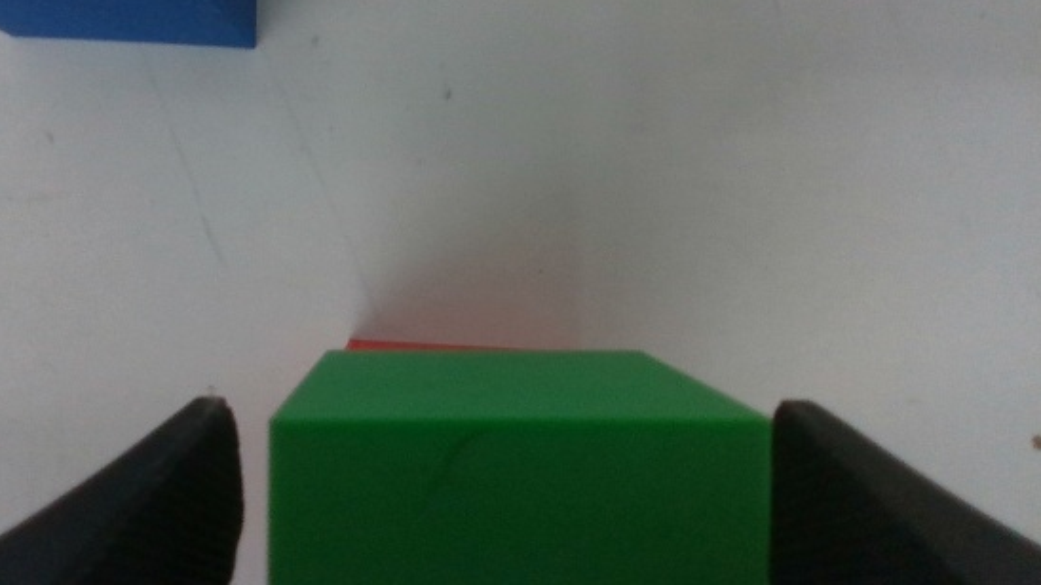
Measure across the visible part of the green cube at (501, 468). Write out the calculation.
True size ≈ 5.9 cm
Endpoints: (270, 468), (768, 468)
Size in the image = 768 - 270 = 498 px
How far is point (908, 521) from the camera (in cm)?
8.5
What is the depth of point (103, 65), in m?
0.171
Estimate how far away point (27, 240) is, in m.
0.169
